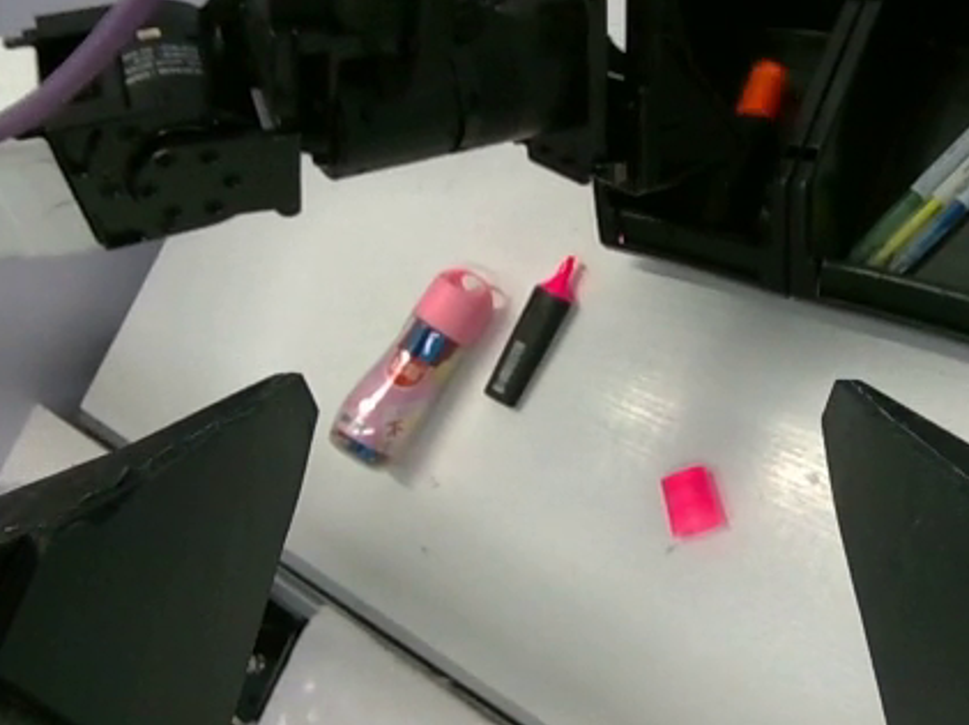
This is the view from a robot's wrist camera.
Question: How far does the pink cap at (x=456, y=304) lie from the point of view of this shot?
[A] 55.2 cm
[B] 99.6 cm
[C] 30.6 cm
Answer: [A] 55.2 cm

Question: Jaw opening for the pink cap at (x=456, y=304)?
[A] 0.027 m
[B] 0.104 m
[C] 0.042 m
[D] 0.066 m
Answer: [C] 0.042 m

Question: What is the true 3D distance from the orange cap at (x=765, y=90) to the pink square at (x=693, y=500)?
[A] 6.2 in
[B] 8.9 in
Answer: [B] 8.9 in

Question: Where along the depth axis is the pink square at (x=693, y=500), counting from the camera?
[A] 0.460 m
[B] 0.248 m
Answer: [A] 0.460 m

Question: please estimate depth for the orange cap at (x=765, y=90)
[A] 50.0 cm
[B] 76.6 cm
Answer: [A] 50.0 cm

